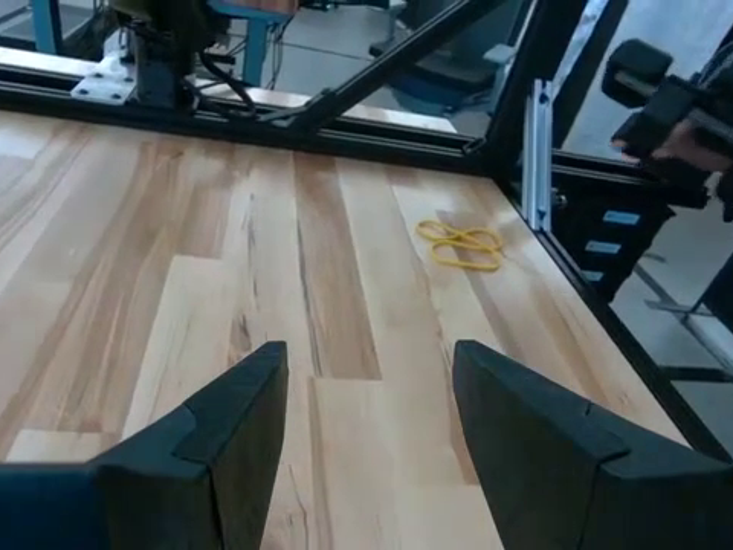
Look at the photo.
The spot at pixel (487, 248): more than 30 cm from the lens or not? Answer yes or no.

yes

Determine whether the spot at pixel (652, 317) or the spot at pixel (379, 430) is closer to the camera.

The spot at pixel (379, 430) is nearer the lens.

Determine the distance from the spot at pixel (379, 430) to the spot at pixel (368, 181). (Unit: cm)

Close to 29.4 cm.

